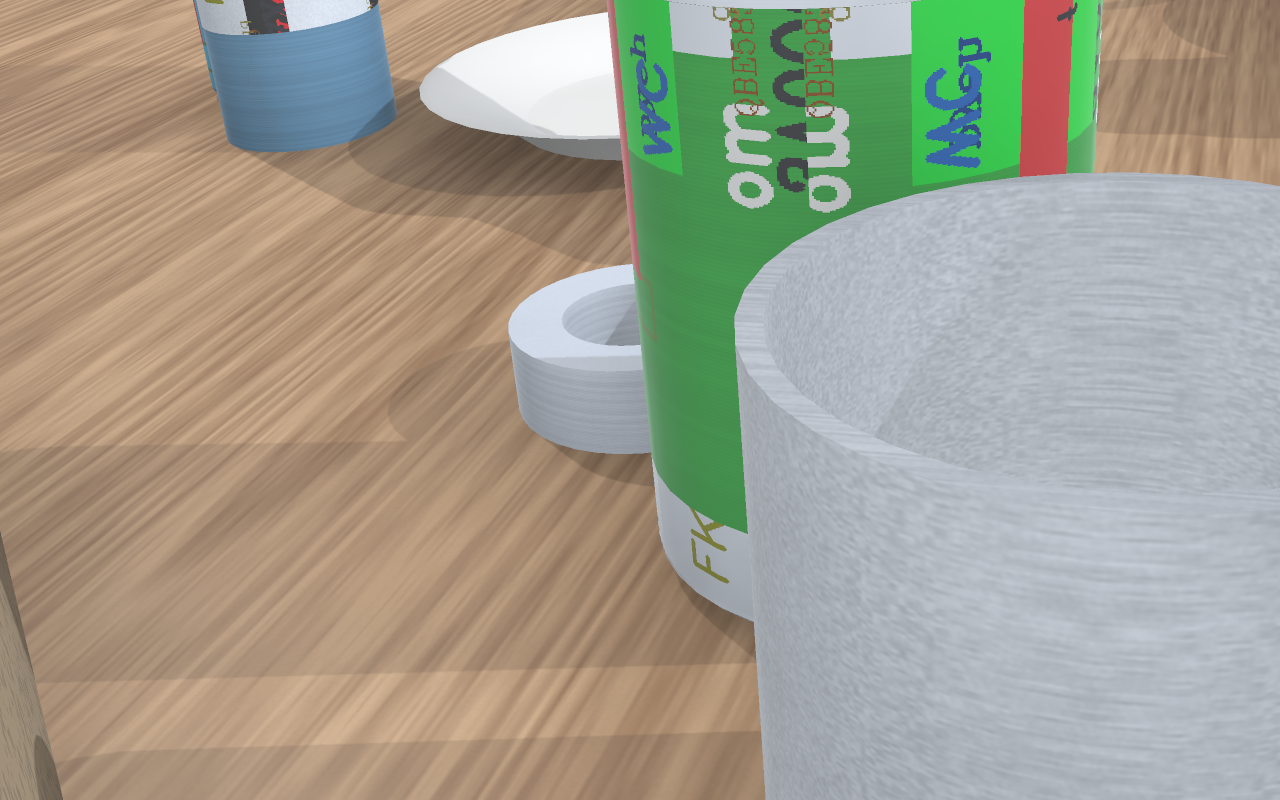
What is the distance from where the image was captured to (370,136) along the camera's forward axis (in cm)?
52.2

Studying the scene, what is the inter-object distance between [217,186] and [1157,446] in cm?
36.2

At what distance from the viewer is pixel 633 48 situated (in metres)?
0.220

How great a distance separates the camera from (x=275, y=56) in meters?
0.500

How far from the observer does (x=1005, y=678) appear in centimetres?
13.3

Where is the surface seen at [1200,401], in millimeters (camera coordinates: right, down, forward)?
(71, 0, 194)

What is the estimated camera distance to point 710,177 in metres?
0.217

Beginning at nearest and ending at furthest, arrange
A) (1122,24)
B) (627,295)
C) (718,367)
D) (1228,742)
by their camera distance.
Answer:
(1228,742), (718,367), (627,295), (1122,24)

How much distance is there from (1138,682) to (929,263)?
0.238 ft

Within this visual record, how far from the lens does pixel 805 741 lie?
158 mm

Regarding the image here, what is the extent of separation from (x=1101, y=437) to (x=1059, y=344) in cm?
1.5

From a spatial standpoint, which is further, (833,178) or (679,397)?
(679,397)

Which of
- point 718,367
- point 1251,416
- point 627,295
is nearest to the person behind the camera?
point 1251,416

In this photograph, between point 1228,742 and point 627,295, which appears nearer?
point 1228,742

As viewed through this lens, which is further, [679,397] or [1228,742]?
[679,397]

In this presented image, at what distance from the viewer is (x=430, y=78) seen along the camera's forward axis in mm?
516

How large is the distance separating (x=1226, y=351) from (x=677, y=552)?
104mm

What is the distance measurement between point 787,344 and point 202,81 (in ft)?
1.610

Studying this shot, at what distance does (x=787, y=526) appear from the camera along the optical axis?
0.148m

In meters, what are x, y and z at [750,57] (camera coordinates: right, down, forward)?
(0.015, -0.046, 0.204)

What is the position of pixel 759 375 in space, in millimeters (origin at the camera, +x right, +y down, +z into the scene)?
(12, -2, 148)

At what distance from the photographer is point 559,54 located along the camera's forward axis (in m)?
0.554

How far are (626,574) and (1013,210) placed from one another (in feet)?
0.369
